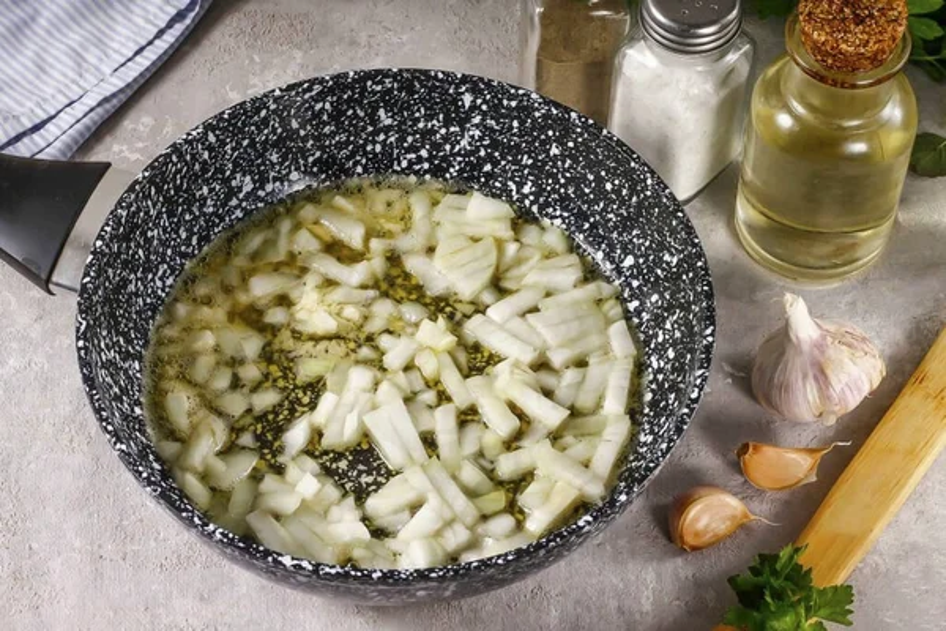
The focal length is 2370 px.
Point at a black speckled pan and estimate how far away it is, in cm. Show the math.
Pixel: (399, 145)
Endpoints: (87, 268), (707, 268)
Size in the image = 707 - 87 = 620 px
Actual size: about 24.0 cm
Depth = focal length * actual size / size in the image = 2370 * 24.0 / 620 = 91.7 cm
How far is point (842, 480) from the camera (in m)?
0.875
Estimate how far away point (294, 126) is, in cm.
93.7
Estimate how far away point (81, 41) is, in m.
1.022
